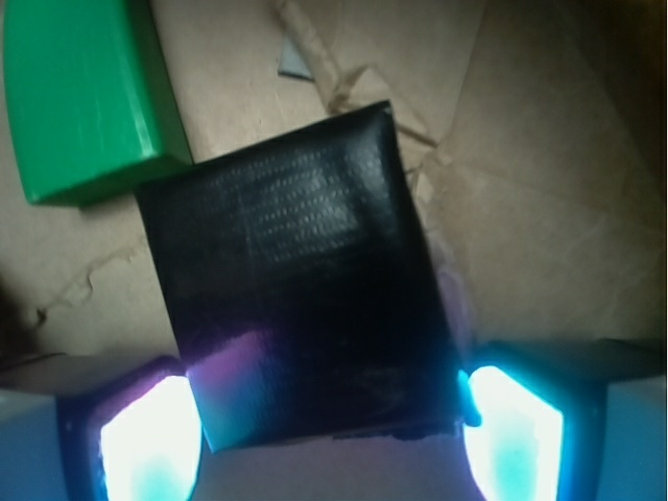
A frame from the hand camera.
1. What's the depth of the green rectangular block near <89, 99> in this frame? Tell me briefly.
Around 58 mm.
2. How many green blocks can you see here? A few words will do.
Just one green block
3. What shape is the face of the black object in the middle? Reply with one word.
Square
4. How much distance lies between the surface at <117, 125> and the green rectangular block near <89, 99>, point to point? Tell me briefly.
Roughly 8 mm in a straight line.
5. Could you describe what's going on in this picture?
A glossy black, box-like object lies on a brown, cardboard-like surface with torn and creased patches, next to a green block. Two gripper fingers with brightly glowing tips reach in from the bottom corners, and their light reflects off the black surface.
